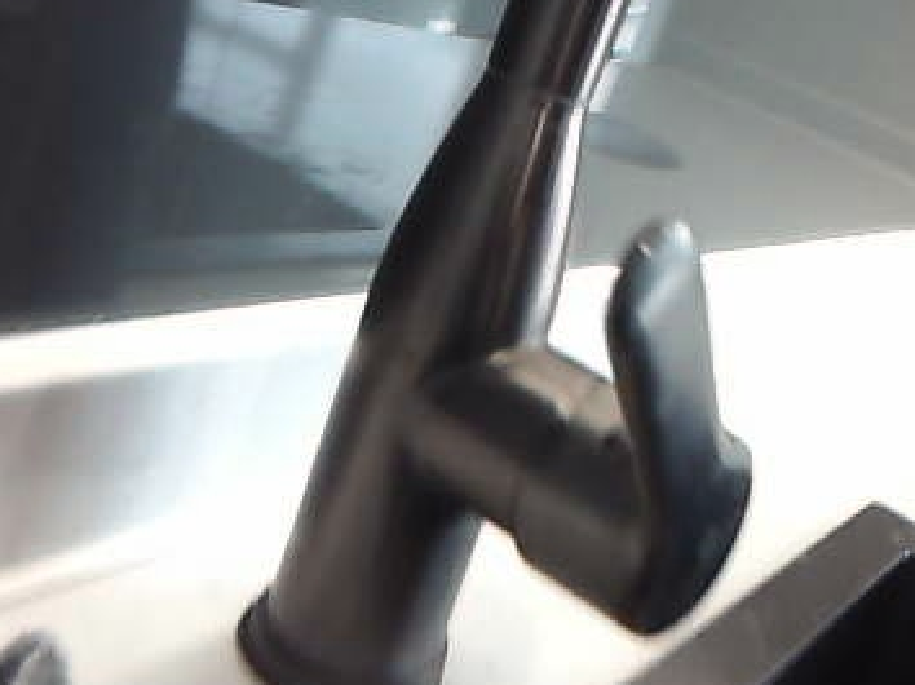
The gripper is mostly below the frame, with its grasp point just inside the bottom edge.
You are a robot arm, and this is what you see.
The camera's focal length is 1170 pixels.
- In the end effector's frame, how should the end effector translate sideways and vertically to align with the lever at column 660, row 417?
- 13 millimeters to the right / 39 millimeters down.
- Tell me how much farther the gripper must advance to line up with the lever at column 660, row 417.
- 81 millimeters.
